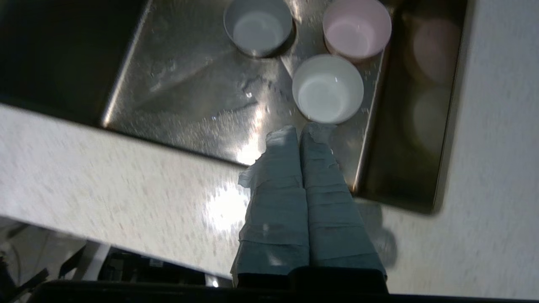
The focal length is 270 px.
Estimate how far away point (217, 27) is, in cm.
54.5
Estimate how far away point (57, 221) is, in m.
0.25
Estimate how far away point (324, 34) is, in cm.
51.5
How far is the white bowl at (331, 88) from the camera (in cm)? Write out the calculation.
Real span: about 12.6 cm
Edge pixels: (291, 86), (363, 90)
Span in pixels = sqrt((363 - 291)^2 + (90 - 86)^2) = 72 px
Distance from the camera = focal length * real span / span in pixels = 270 * 12.6 / 72 = 47.2 cm
